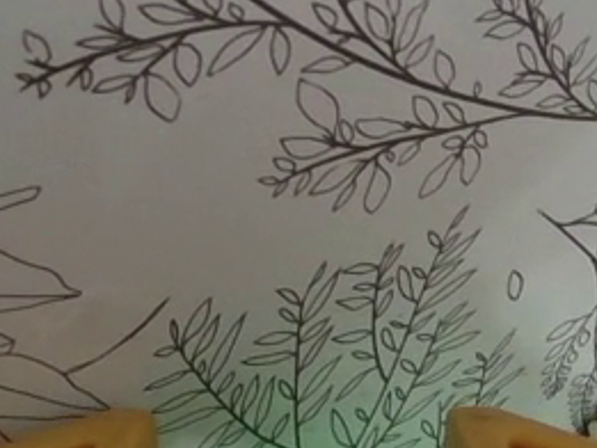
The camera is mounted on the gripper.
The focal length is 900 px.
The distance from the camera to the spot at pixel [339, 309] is 10 cm.
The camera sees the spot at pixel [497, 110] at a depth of 9 cm.
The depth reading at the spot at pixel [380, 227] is 10 cm.
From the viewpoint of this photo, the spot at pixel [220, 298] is 9 cm away.
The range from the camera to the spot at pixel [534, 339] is 13 cm.
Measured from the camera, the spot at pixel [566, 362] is 14 cm away.
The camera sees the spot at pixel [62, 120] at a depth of 7 cm.
